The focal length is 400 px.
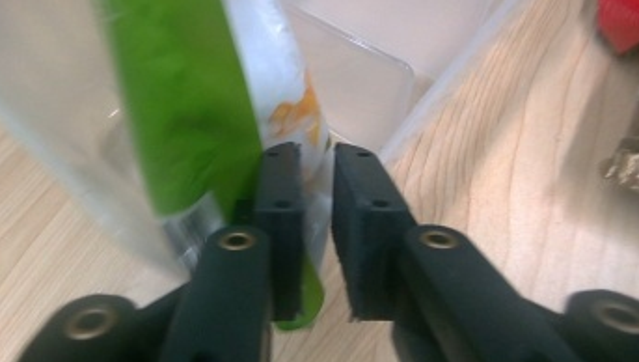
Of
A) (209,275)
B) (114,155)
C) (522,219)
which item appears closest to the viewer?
(209,275)

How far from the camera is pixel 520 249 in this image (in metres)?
0.166

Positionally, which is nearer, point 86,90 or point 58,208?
point 58,208

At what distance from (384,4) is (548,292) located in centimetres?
16.4

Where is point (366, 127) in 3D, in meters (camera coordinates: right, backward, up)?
(0.022, -0.196, 0.025)

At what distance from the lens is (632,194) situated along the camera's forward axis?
6.87 inches

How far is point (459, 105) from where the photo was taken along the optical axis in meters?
0.197

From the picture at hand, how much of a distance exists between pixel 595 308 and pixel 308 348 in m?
0.108

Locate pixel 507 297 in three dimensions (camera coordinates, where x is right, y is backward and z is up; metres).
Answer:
(0.028, -0.063, -0.018)

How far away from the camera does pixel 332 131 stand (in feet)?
0.648

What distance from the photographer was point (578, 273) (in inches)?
6.36

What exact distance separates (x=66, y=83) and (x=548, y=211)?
247 mm

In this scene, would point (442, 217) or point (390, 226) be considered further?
point (442, 217)

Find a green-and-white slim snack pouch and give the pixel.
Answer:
(194, 97)

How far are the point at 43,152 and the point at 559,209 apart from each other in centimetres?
24.1

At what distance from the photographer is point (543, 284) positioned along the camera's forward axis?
160mm

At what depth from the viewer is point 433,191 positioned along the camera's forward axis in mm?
178

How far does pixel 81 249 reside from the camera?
17.1cm
